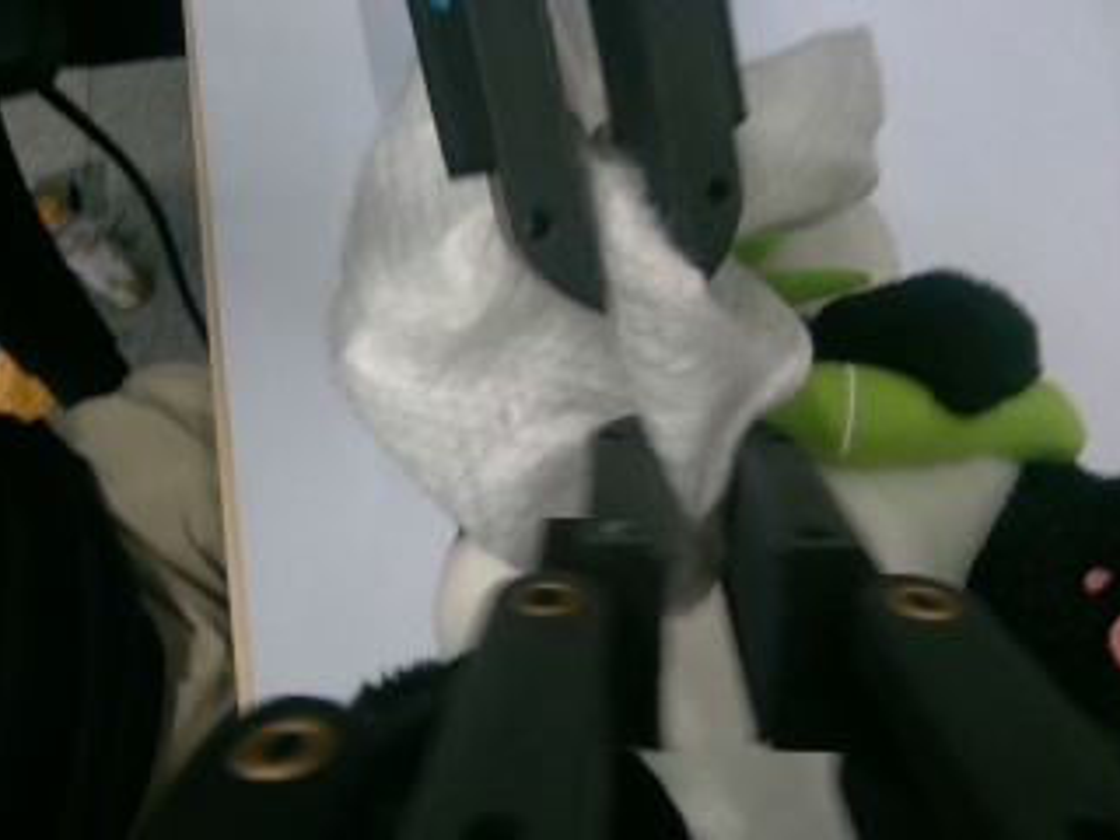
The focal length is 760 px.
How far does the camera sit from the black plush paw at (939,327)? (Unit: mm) 143
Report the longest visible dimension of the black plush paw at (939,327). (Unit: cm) 3.9
